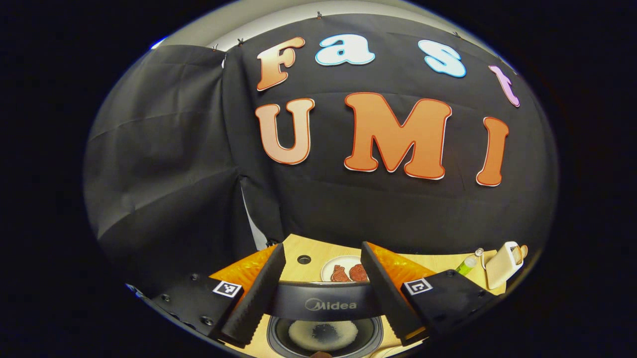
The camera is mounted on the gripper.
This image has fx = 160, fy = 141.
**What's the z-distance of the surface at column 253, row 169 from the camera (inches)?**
approx. 34.1 inches

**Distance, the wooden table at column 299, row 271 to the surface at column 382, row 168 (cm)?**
approx. 51.4 centimeters

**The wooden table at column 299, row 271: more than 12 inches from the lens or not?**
yes

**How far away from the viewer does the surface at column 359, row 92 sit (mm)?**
approx. 443 millimeters

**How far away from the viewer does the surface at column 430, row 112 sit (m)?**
approx. 0.361 meters

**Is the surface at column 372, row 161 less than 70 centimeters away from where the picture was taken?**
yes

